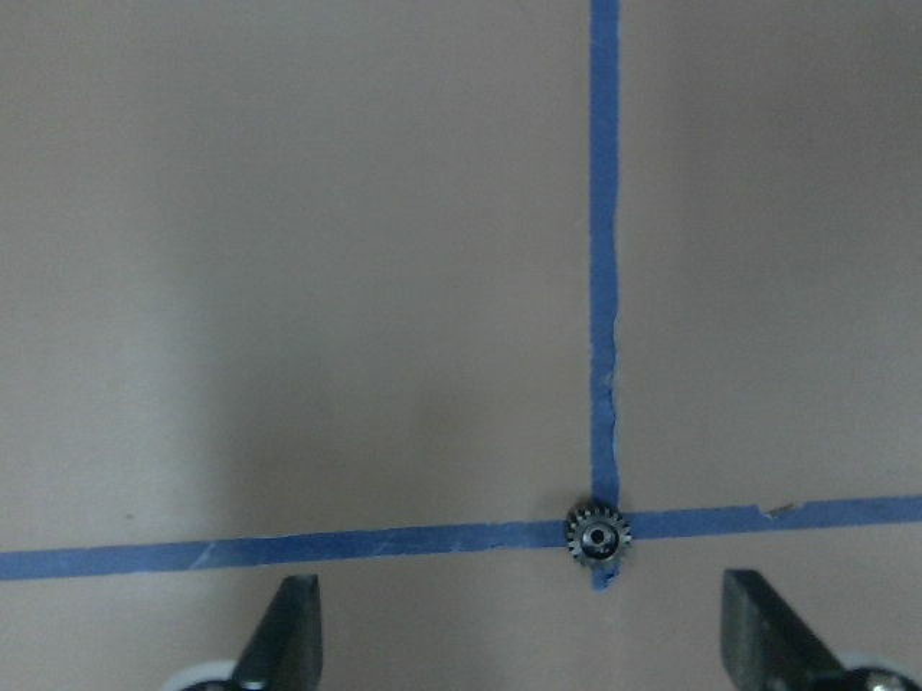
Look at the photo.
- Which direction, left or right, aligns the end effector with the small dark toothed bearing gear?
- right
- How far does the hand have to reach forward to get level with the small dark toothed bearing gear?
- about 57mm
